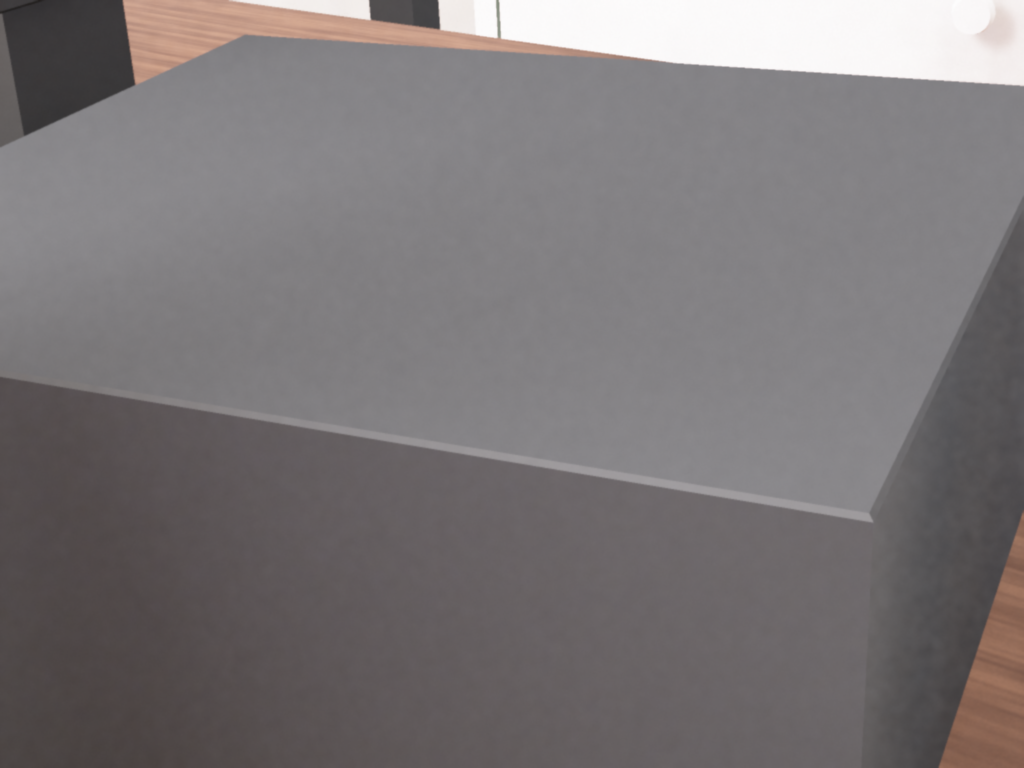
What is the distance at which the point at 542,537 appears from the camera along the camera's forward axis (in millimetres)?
239

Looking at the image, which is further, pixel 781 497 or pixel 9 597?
pixel 9 597

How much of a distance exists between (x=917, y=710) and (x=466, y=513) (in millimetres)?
87

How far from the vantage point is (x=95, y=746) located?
0.980ft

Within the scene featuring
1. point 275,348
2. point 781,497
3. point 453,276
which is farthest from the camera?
point 453,276

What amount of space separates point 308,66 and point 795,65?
0.80 m

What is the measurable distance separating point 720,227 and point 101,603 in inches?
5.07

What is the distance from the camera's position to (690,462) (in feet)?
0.76

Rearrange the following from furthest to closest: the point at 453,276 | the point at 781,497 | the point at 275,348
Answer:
the point at 453,276 > the point at 275,348 > the point at 781,497

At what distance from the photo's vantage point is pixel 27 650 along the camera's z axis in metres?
0.29

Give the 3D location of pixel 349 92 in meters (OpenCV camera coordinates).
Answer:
(-0.039, -0.070, 0.406)

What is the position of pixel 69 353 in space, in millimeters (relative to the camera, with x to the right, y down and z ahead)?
(-72, -5, 275)

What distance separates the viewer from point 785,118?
371 millimetres

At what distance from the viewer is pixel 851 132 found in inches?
14.15

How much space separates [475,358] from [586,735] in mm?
60

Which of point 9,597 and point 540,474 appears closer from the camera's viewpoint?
point 540,474

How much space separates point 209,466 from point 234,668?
0.04m

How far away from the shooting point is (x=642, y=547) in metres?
0.23

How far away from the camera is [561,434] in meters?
0.24

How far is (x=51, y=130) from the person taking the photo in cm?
39.0

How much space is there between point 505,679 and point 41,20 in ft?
1.26

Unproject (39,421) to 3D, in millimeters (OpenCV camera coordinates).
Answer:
(-75, 6, 270)

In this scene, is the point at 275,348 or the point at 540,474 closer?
the point at 540,474
